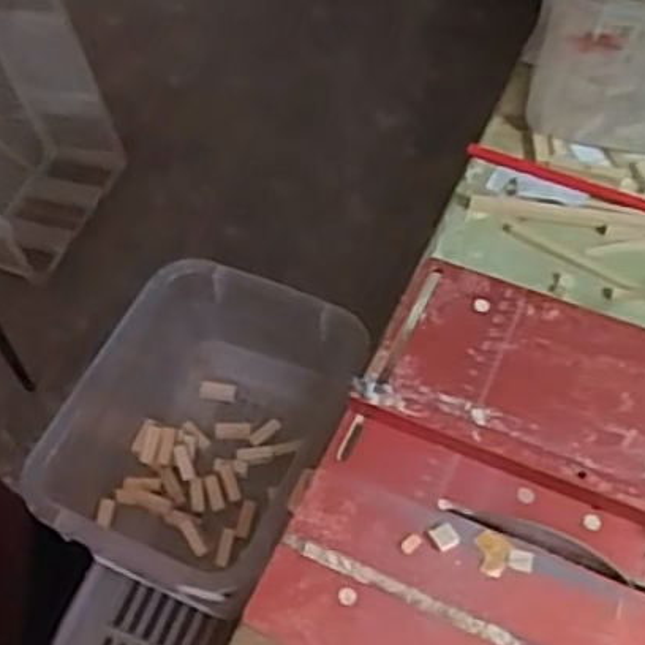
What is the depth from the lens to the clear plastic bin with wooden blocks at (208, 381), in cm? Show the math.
Opposite edges: (270, 280), (121, 573)
Real size across the line of sight ≈ 24.9 cm
Size in the image = sqrt((270 - 121)^2 + (573 - 280)^2) = 329 px
Focal length ≈ 900 px
Distance = focal length * real size / size in the image = 900 * 24.9 / 329 = 68.1 cm
